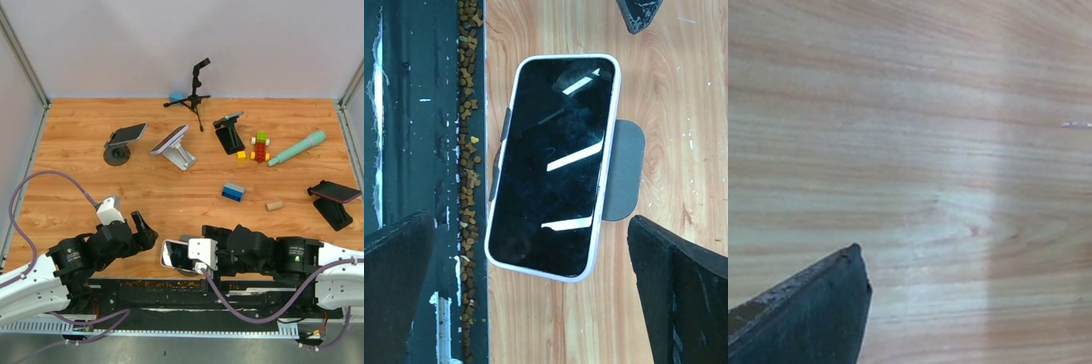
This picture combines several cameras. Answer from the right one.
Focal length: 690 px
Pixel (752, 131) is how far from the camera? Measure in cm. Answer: 20 centimetres
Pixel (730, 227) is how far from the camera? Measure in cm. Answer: 20 centimetres
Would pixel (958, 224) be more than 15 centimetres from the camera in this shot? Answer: Yep
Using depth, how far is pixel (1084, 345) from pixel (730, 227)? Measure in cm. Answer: 13 centimetres
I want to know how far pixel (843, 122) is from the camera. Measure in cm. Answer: 21 centimetres
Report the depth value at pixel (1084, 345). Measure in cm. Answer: 25 centimetres
